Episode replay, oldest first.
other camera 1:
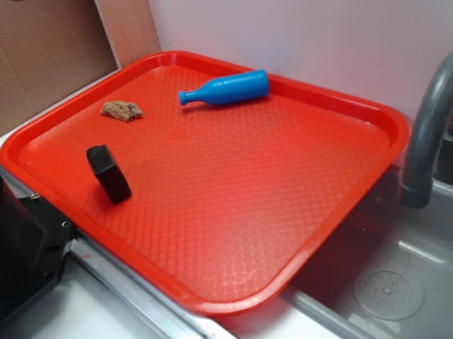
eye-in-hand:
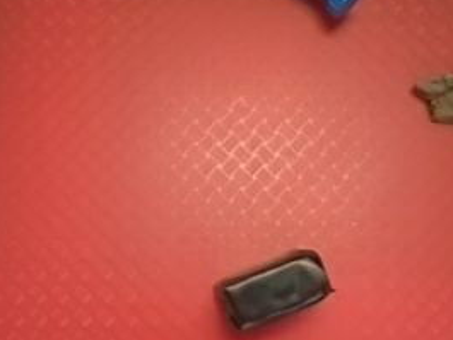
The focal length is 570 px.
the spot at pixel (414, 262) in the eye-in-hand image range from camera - 29.1 centimetres
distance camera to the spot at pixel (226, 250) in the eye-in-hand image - 29.5 centimetres
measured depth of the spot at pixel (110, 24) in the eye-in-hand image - 32.4 centimetres
